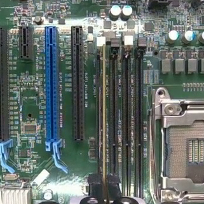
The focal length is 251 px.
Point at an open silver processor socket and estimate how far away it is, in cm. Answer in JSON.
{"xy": [197, 148], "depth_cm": 20.3}
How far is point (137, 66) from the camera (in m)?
0.201
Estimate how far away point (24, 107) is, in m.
0.205
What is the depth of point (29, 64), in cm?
20.4
